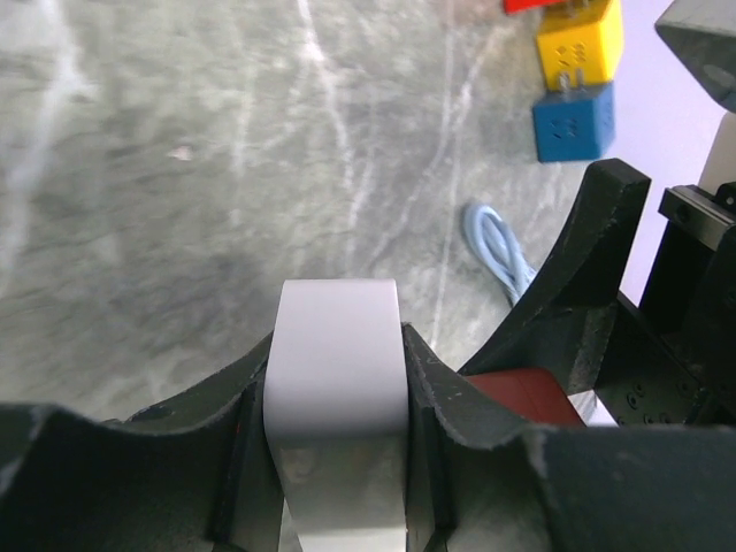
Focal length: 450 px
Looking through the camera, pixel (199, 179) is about 18 cm away.
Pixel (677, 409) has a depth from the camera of 15 cm.
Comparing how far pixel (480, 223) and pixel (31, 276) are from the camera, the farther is pixel (480, 223).
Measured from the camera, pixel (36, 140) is 14 cm away.
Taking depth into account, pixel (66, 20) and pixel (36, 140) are 4 cm apart.
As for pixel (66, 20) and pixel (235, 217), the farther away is pixel (235, 217).
